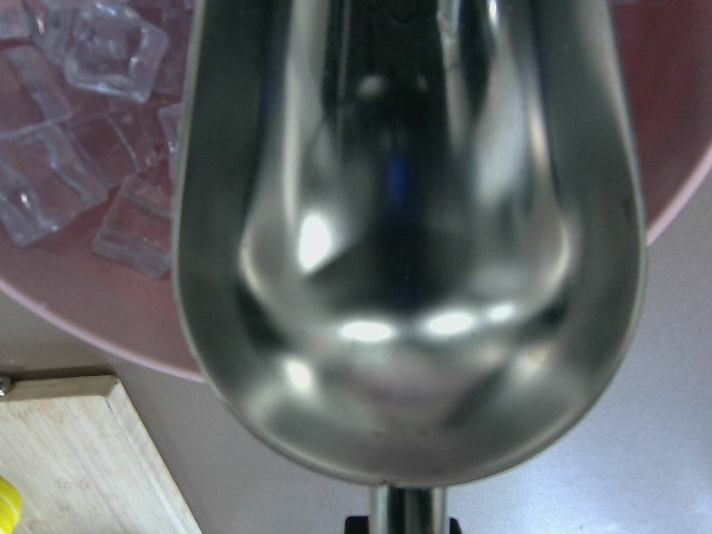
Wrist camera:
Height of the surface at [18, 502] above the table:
0.8 inches
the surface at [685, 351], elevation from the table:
0.0 inches
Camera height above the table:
8.2 inches
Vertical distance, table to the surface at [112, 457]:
0.7 inches
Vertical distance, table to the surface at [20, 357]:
0.0 inches
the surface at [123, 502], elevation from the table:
0.7 inches
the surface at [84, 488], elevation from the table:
0.7 inches
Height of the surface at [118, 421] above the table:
0.7 inches
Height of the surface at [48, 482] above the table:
0.7 inches
